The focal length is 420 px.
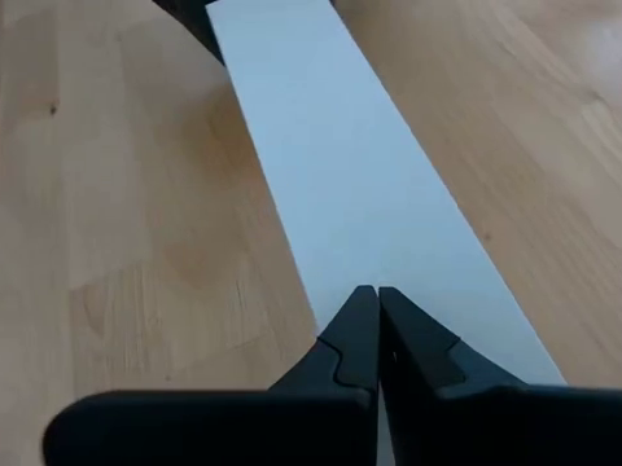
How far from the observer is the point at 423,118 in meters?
0.190

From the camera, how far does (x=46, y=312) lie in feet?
0.678

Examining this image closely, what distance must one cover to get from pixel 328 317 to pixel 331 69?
0.085 meters

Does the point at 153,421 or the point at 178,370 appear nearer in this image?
the point at 153,421

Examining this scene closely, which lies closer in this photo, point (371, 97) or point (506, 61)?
point (371, 97)

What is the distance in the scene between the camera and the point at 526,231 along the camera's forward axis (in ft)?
0.487

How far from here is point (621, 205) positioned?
142 millimetres

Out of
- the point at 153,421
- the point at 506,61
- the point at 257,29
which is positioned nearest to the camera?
the point at 153,421

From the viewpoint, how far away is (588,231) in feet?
0.463

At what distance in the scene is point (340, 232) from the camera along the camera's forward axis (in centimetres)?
11.4

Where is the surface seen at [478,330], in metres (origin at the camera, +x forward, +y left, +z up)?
(0.097, -0.040, -0.023)

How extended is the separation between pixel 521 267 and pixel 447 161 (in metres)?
0.055

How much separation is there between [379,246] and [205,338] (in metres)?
0.094

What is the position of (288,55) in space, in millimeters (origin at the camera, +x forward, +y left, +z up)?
(149, 8, 63)

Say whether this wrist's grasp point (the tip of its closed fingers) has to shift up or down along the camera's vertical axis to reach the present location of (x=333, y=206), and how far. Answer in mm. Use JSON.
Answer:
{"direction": "up", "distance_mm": 27}

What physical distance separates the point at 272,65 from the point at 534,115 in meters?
0.110

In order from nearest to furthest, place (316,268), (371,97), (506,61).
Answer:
(316,268)
(371,97)
(506,61)

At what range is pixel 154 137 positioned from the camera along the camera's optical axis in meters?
0.246

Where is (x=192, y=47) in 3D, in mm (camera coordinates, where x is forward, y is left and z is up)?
(268, 75, 118)

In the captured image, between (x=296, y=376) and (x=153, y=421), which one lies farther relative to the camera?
(x=296, y=376)

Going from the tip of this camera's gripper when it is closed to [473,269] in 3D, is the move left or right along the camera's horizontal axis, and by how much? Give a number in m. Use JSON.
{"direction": "right", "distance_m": 0.025}

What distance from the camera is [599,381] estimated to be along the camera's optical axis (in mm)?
119

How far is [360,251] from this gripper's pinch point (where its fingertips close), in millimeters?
14

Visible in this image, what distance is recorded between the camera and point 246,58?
0.154m

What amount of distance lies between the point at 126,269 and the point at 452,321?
0.527 feet

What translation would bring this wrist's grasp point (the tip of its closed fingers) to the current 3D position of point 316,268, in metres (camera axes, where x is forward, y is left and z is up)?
(0.004, 0.014, 0.009)

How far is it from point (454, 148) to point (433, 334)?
0.122m
